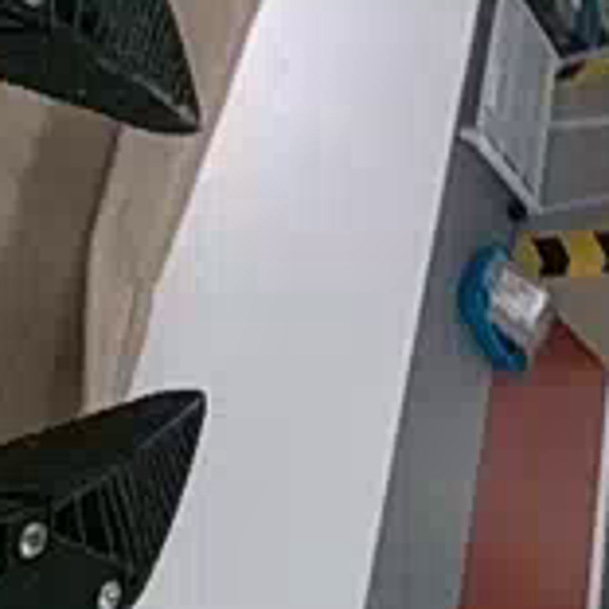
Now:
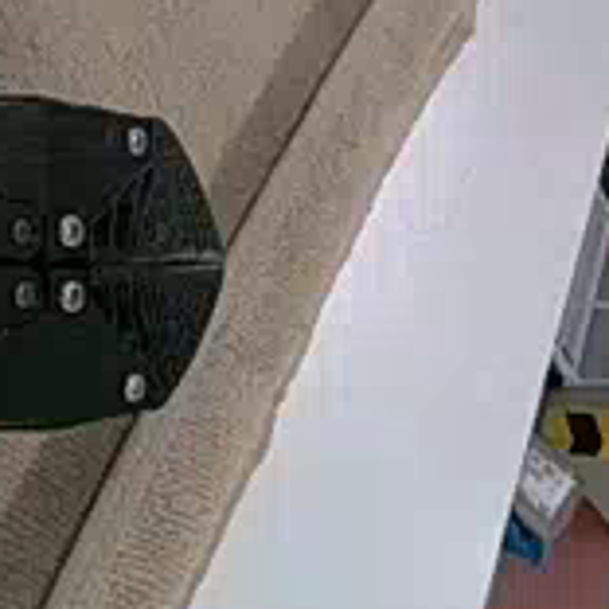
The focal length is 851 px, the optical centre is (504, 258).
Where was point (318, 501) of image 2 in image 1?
[321, 14]
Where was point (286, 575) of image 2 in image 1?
[307, 53]
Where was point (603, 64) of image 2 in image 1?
out of view
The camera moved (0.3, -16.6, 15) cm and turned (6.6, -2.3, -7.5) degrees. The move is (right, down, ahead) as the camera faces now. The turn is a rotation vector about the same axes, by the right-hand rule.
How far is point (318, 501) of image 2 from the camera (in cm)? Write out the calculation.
Match in image 1: (321, 14)
Lens distortion: small
Corrected for the turn = (321, 14) rotated by (-6.6, 2.3, 7.5) degrees = (387, 100)
Disparity in y = 100 − 501 = -401 px
Pixels from centre = 100 − 258 = -158 px
Depth = (focal length × move down − pixels from centre × move ahead) / disparity = (851 × (-16.6) − (-158) × 15) / (-401) = (-14126.6 − (-2370)) / (-401) = -11756.6 / (-401) = 29.3 cm
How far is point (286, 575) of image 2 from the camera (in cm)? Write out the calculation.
Match in image 1: (307, 53)
Lens distortion: small
Corrected for the turn = (307, 53) rotated by (-6.6, 2.3, 7.5) degrees = (368, 134)
Disparity in y = 134 − 575 = -441 px
Pixels from centre = 134 − 258 = -124 px
Depth = (focal length × move down − pixels from centre × move ahead) / disparity = (851 × (-16.6) − (-124) × 15) / (-441) = (-14126.6 − (-1860)) / (-441) = -12266.6 / (-441) = 27.8 cm
